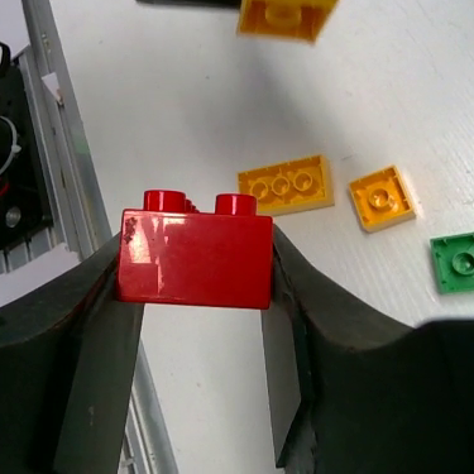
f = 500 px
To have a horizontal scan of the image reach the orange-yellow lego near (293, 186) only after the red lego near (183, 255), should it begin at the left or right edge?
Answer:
left
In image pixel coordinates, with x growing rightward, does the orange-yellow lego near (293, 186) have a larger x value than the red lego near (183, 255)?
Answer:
yes
